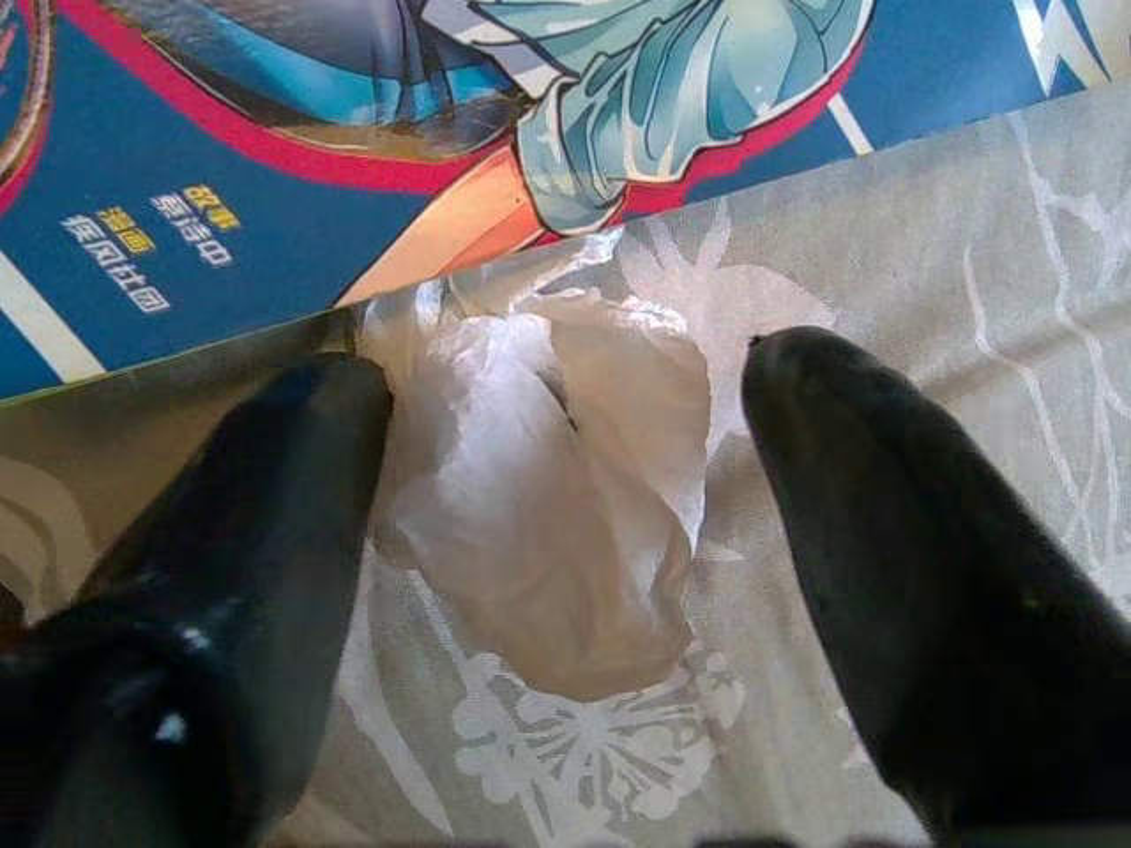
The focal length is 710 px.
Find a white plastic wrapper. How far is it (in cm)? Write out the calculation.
Position in the image: (539, 495)
Opposite edges: (516, 670), (540, 296)
Span in pixels = √((540 − 516)² + (670 − 296)²) = 375 px
True span ≈ 5.6 cm
Depth = focal length × true span ÷ span in pixels = 710 × 5.6 ÷ 375 = 10.6 cm
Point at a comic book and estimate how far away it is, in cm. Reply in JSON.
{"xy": [225, 168], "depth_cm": 8.2}
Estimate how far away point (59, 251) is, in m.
0.078
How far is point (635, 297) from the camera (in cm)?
12.3
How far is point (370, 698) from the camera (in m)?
0.124
